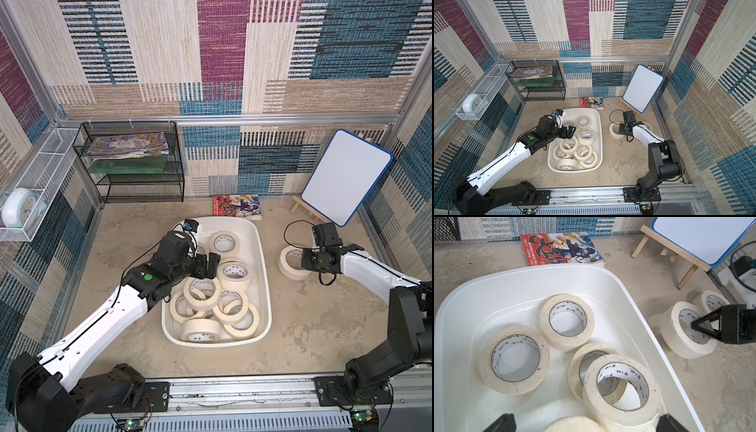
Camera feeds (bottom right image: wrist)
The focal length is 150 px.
* **the flat roll @ <572, 429> fingertip range:** 9.9 centimetres
